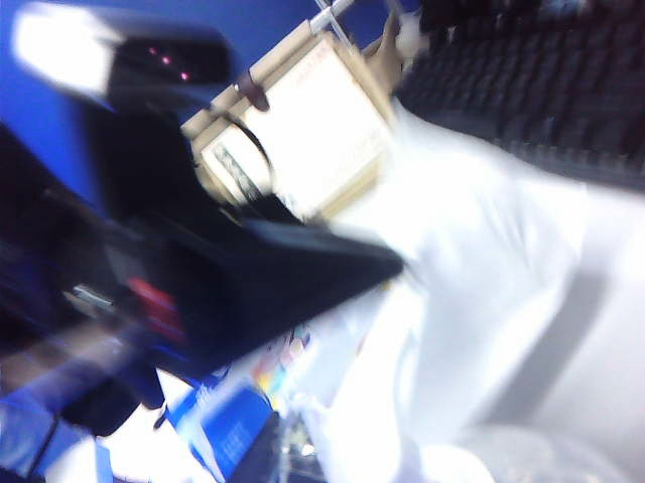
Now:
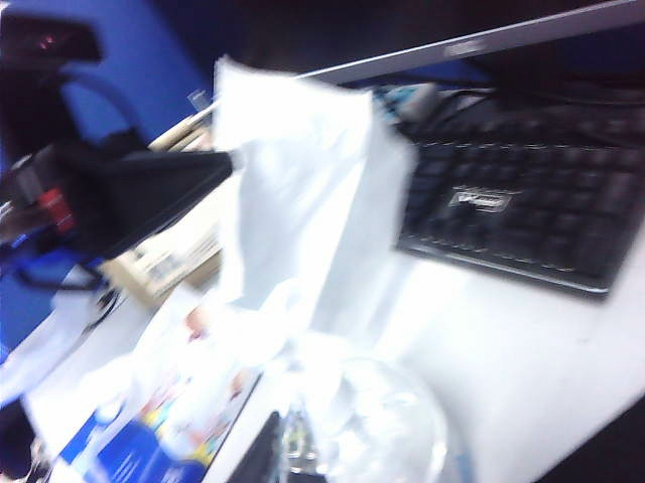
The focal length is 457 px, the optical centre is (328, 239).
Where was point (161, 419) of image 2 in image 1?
[275, 384]
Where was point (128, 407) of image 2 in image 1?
[239, 365]
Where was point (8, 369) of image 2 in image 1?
hidden
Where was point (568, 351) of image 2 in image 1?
out of view
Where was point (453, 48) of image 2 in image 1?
out of view
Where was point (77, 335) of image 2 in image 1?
hidden
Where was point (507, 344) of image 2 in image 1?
out of view
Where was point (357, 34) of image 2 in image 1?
out of view
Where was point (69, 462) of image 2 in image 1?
[175, 421]
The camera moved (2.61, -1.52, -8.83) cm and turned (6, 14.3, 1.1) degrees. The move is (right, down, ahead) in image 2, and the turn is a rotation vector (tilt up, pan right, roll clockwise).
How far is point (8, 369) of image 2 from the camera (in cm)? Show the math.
Match in image 1: hidden, so can't triangulate
Estimated depth ≈ 56.2 cm
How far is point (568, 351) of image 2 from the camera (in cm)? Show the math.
Match in image 1: out of view, so can't triangulate
Estimated depth ≈ 29.2 cm
